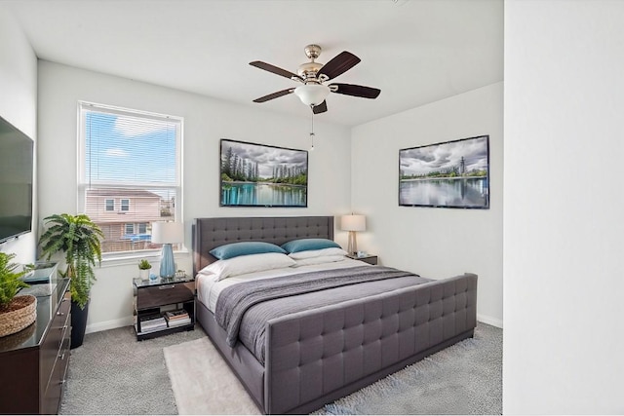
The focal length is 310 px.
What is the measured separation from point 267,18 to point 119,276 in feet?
9.61

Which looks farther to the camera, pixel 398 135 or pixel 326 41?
pixel 398 135

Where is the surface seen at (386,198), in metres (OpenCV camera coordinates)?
(1.11, -0.15, 4.61)

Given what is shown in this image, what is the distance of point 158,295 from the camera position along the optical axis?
10.4 ft

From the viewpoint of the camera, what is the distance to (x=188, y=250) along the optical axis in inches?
146

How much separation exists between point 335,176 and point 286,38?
2.78 m

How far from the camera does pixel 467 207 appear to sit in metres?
3.61

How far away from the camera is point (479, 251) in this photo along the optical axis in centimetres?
353

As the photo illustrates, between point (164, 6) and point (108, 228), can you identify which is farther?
point (108, 228)

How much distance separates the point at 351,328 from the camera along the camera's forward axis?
7.04ft

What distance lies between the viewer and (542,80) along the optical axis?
0.57 metres

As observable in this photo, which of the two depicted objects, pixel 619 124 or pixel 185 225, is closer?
pixel 619 124

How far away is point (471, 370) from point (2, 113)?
3773 millimetres

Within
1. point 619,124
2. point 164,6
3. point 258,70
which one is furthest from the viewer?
point 258,70

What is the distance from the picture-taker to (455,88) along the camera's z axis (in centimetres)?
345

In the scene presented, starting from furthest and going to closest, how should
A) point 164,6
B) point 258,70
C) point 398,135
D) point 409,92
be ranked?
point 398,135
point 409,92
point 258,70
point 164,6

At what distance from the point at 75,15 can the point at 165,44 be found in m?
0.59

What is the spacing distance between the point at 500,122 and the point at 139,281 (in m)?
4.15

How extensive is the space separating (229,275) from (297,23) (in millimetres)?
2383

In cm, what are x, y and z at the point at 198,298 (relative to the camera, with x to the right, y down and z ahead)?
(-126, 100, 343)

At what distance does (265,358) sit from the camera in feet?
6.16

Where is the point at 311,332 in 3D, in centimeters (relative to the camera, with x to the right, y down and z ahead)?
(0, 80, 197)

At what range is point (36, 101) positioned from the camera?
2834 mm
